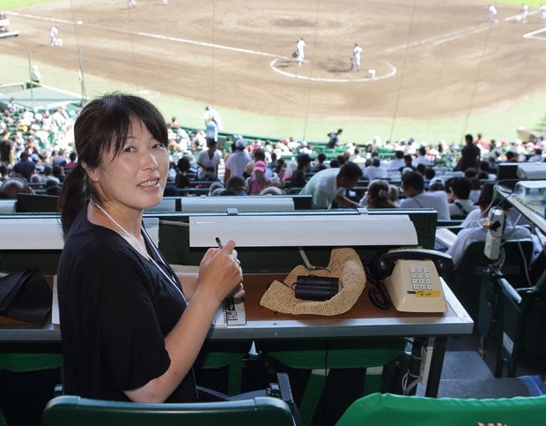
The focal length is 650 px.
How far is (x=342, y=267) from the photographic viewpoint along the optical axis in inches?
101

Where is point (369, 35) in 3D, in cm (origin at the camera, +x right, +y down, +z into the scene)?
(381, -700, 2567)

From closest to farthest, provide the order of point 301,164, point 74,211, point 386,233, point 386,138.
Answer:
point 74,211 < point 386,233 < point 301,164 < point 386,138

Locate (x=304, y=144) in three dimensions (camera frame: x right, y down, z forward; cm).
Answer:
(84, -185, 1750)

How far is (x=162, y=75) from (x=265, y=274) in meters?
22.0

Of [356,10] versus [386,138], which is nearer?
[386,138]

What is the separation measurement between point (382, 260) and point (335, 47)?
931 inches

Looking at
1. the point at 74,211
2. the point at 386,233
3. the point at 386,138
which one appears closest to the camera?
the point at 74,211

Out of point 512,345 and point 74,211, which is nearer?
point 74,211

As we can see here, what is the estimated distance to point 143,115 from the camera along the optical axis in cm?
158

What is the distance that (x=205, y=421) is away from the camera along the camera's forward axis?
4.27ft

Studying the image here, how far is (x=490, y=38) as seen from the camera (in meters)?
26.1

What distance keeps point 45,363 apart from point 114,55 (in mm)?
23667

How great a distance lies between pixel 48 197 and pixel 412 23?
2508cm

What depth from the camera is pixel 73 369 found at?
152cm

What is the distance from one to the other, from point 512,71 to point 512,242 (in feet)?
74.4

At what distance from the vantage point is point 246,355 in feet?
9.11

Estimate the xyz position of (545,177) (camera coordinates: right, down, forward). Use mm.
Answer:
(1600, -207, 3812)

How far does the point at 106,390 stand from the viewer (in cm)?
147

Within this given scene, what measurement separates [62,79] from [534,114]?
1665 centimetres

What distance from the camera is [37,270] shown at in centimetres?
250

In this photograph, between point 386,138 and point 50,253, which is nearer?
point 50,253

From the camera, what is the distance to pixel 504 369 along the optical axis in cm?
390
